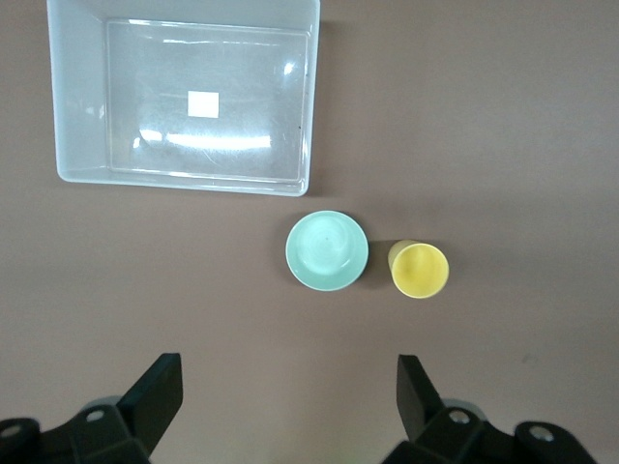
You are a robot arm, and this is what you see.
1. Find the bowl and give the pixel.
<327, 250>
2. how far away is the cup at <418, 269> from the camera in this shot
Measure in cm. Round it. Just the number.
57
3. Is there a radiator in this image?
No
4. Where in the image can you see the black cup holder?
Can't see any black cup holder
